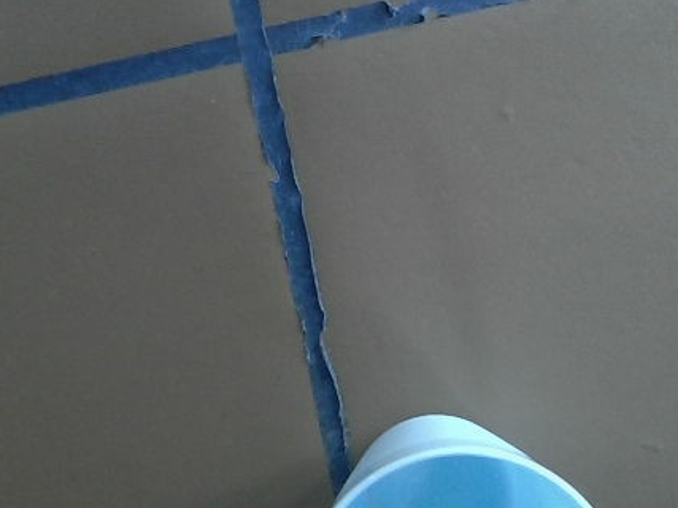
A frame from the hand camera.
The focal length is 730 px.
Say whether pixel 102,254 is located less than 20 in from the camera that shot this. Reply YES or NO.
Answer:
YES
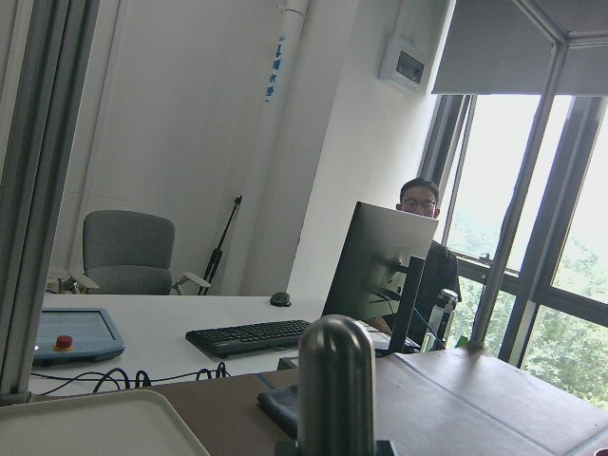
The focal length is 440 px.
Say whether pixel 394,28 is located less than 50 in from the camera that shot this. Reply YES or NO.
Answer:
NO
